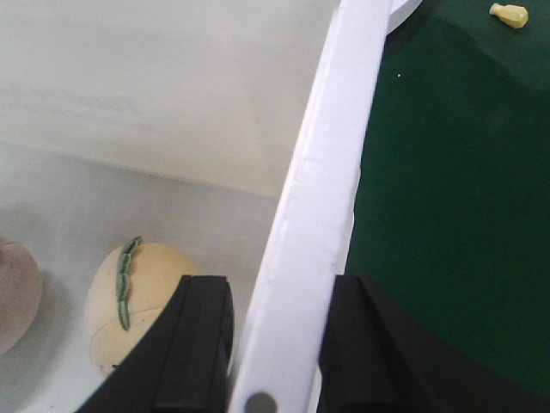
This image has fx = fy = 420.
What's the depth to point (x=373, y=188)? 0.398 metres.
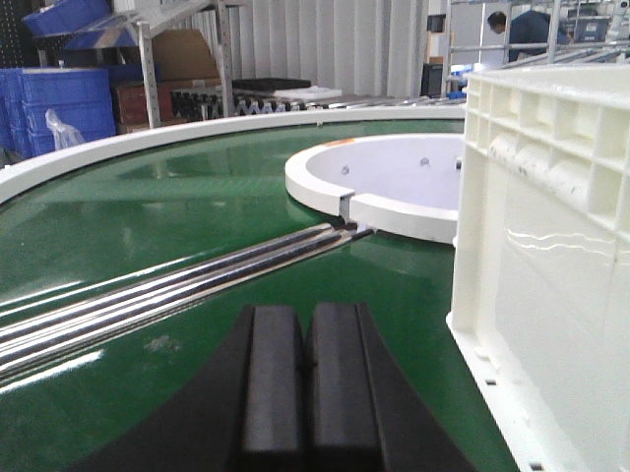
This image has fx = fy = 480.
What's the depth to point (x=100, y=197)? 0.873 metres.
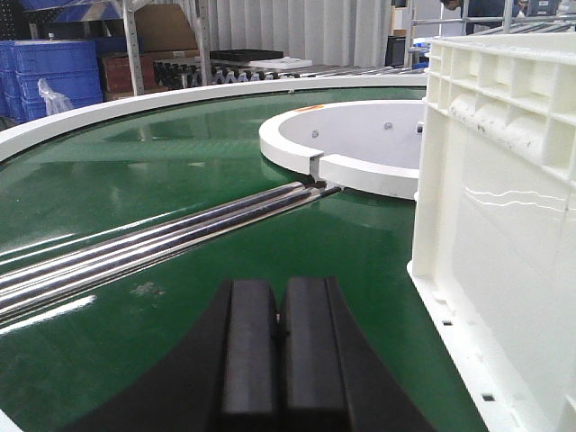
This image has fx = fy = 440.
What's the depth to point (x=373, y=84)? 1.590 metres.
